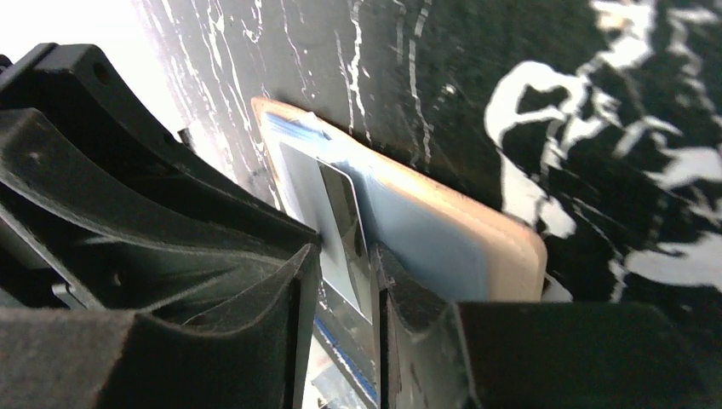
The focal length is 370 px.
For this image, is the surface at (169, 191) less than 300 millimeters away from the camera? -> Yes.
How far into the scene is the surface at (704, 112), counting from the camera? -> 48 millimeters.
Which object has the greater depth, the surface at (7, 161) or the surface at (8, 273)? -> The surface at (8, 273).
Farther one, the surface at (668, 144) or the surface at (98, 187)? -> The surface at (98, 187).
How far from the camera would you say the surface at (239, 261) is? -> 145 millimeters.
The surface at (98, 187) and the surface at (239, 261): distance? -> 55 millimeters.
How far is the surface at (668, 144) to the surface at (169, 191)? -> 150 millimeters.
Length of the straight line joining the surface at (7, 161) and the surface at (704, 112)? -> 134 millimeters.
